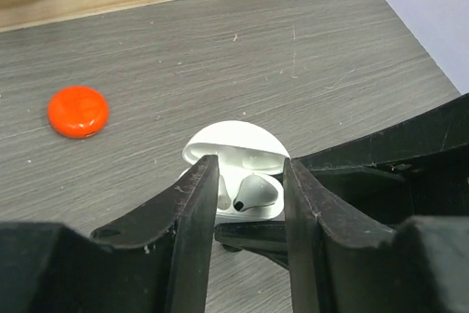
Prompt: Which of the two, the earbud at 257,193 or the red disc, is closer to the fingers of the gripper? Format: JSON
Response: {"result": "earbud"}

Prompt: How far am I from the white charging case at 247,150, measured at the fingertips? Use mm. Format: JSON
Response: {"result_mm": 8}

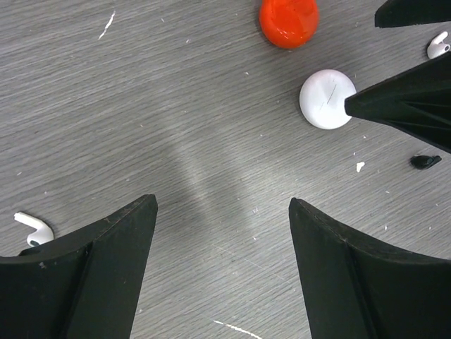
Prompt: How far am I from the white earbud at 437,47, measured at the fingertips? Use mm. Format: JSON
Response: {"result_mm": 270}

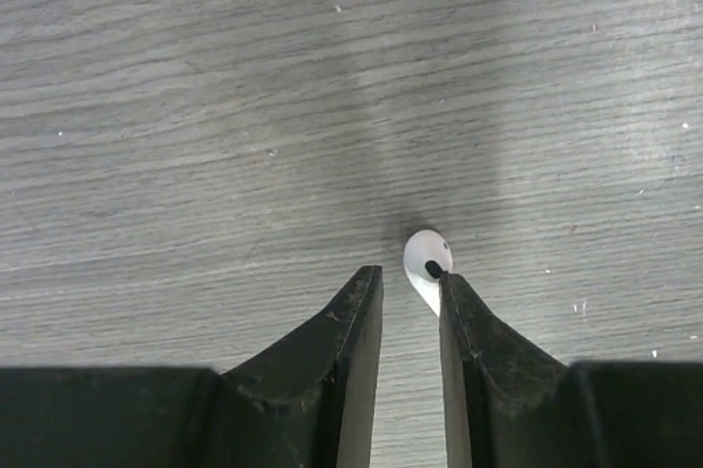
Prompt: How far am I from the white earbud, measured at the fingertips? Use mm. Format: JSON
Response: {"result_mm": 12}

